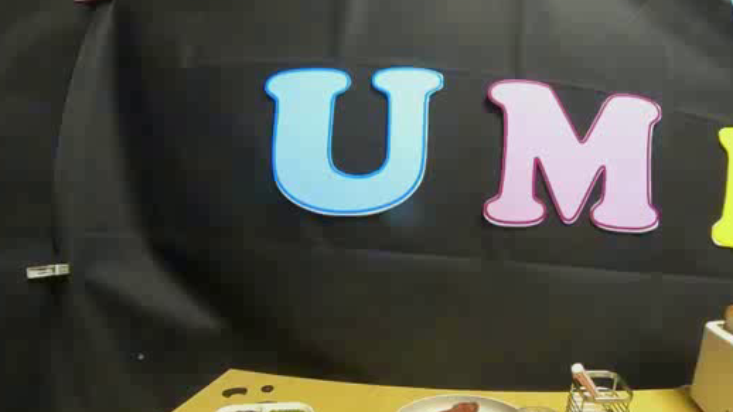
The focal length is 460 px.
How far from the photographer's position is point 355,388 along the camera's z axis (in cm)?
72.6

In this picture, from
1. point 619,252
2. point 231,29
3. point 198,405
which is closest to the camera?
point 198,405

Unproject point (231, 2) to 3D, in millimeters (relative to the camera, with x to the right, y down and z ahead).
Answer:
(-308, -513, 891)

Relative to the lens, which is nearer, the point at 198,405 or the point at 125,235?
the point at 198,405

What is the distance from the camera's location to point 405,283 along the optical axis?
796 mm

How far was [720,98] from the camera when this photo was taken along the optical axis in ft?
2.65

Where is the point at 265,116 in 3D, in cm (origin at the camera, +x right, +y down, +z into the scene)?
(-19.1, -19.3, 84.2)

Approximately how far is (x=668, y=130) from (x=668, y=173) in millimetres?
107

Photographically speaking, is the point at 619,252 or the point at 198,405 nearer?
the point at 198,405

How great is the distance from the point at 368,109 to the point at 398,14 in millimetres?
247

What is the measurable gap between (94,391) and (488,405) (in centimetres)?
82.2

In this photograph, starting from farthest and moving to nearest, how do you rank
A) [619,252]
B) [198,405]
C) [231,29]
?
[231,29]
[619,252]
[198,405]

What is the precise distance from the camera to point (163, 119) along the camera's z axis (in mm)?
865

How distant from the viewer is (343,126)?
82.6 centimetres

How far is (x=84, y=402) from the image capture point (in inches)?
31.67

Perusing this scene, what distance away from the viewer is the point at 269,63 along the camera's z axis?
858 millimetres

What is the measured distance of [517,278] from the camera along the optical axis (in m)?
0.78

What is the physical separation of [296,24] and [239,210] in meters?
0.43

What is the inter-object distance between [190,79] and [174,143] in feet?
0.50

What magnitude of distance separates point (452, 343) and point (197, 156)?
0.62 metres

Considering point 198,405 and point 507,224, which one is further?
point 507,224

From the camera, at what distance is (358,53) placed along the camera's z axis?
2.780 feet

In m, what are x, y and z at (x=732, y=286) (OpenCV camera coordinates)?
(0.789, 0.171, 0.766)
